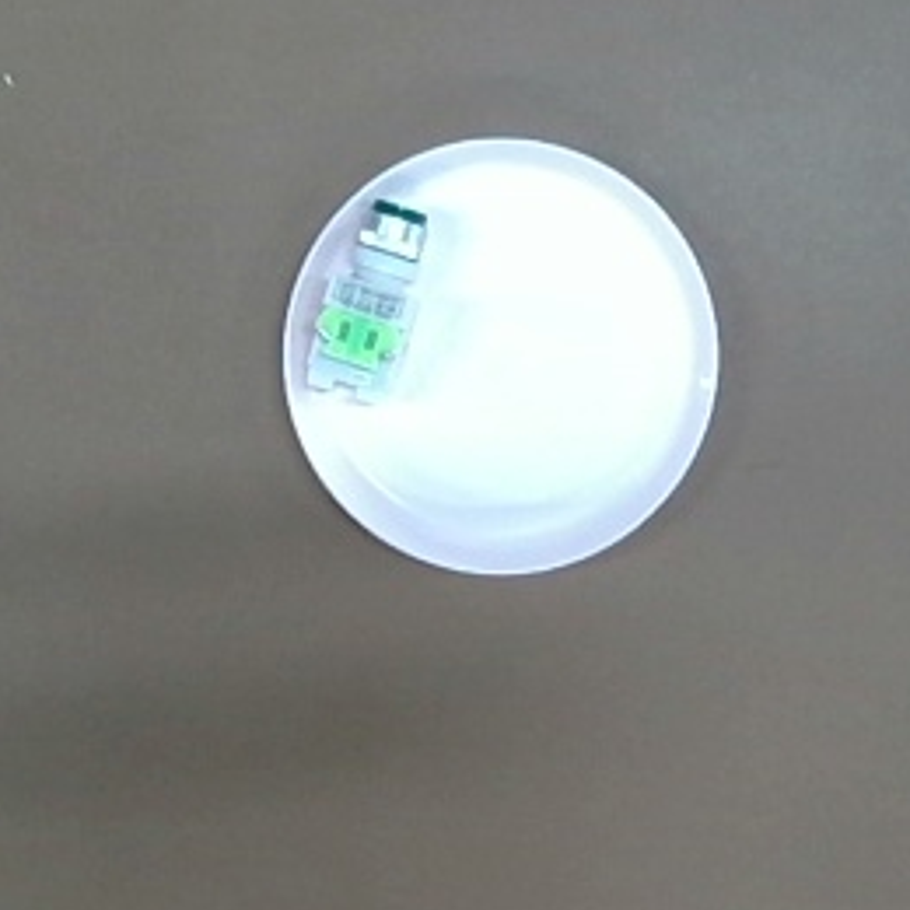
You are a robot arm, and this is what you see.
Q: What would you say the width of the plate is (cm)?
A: approx. 18.4 cm
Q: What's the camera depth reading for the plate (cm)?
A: approx. 59.3 cm
